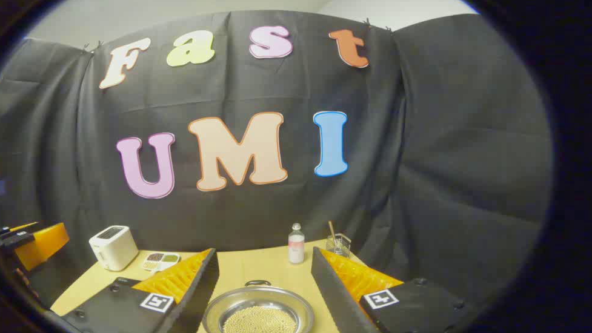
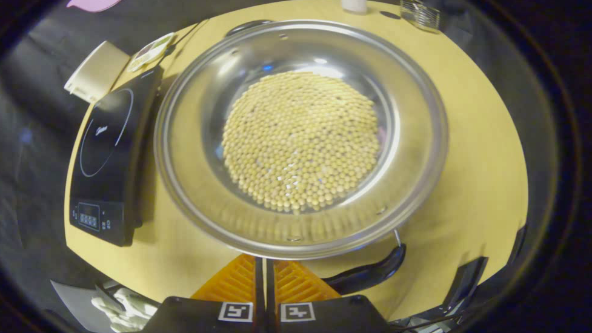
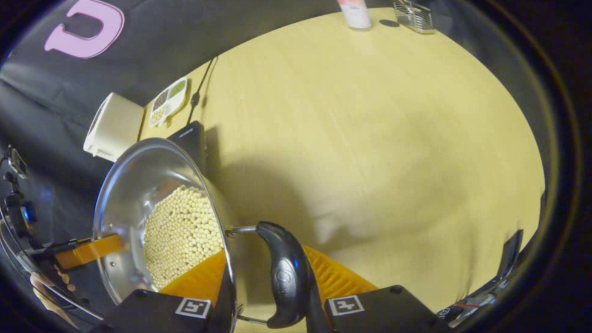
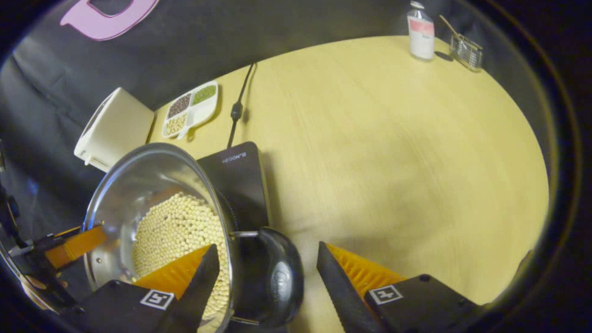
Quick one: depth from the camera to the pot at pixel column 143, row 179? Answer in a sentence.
It's roughly 21.0 centimetres from the lens.

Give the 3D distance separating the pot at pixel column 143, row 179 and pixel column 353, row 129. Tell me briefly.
Looks like 31.7 centimetres.

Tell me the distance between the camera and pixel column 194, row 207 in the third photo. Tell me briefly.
Depth: 19.6 centimetres.

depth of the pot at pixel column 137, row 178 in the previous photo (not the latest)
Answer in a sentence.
It's roughly 19.2 centimetres from the lens.

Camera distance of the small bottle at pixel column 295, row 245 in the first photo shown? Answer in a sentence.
That's 67.0 centimetres.

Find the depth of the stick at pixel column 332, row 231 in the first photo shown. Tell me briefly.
About 74.8 centimetres from the camera.

